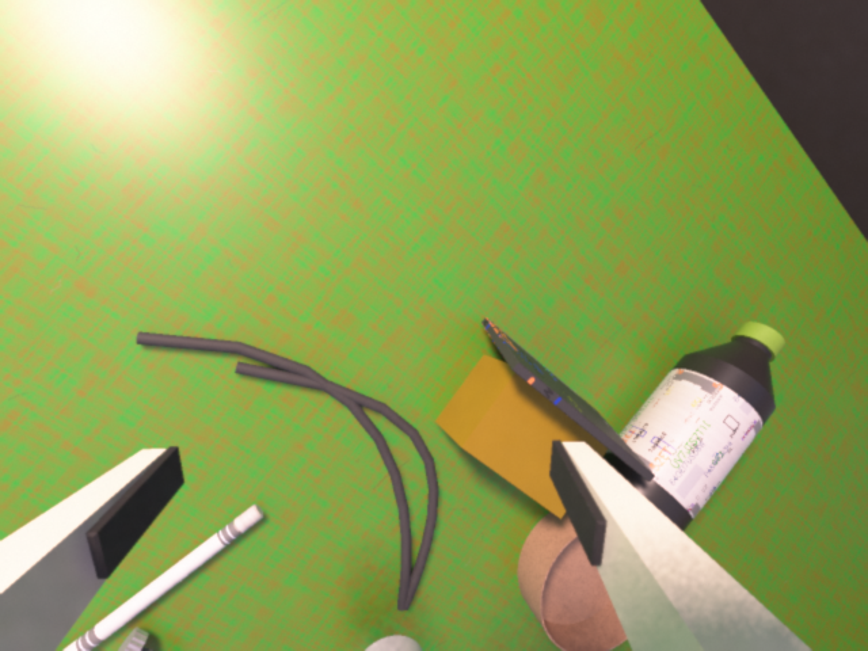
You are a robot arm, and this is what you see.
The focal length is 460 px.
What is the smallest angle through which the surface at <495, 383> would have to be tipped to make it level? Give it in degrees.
90
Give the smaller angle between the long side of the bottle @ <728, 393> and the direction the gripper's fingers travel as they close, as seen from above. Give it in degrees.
45
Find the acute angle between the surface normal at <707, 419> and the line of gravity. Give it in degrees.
38
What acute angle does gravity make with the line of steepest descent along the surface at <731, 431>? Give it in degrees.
80
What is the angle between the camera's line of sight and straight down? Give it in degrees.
18
